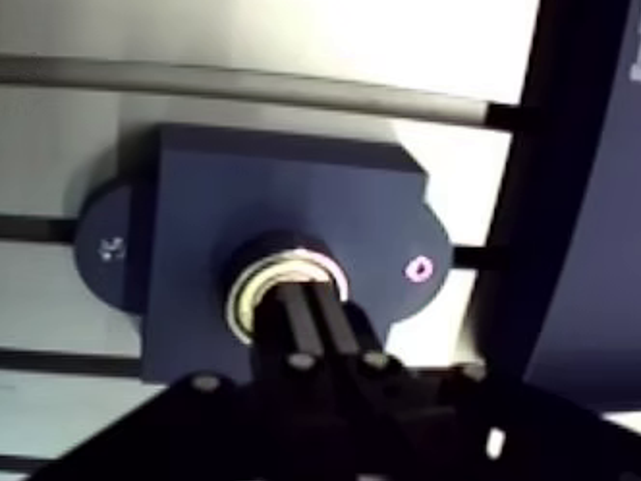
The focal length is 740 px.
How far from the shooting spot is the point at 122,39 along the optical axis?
0.193 m

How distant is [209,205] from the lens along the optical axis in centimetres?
19.5

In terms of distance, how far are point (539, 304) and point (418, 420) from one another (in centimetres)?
13.1

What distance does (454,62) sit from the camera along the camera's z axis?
0.218 meters

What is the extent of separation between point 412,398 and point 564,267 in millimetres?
113

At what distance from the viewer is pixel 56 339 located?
23.1 centimetres

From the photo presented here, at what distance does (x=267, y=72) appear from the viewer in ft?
0.678

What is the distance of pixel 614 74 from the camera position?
0.647 ft

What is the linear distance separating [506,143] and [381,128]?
44 mm

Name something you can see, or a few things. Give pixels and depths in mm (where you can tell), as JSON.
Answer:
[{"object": "bearing", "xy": [271, 265]}, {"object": "blue housing", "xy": [209, 217], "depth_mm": 197}, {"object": "dark blue tray", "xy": [634, 255], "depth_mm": 262}]

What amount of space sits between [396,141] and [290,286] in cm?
7.4

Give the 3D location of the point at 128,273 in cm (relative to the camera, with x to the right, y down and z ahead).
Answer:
(-5.6, 1.0, 21.3)

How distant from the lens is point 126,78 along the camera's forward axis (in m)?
0.204

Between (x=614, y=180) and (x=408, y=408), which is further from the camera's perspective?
(x=614, y=180)

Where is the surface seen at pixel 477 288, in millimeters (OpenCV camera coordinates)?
(56, 17, 257)

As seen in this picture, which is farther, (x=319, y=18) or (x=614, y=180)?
(x=614, y=180)

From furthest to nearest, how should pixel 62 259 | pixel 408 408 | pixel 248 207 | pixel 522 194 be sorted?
1. pixel 522 194
2. pixel 62 259
3. pixel 248 207
4. pixel 408 408

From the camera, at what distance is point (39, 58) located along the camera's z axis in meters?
0.196
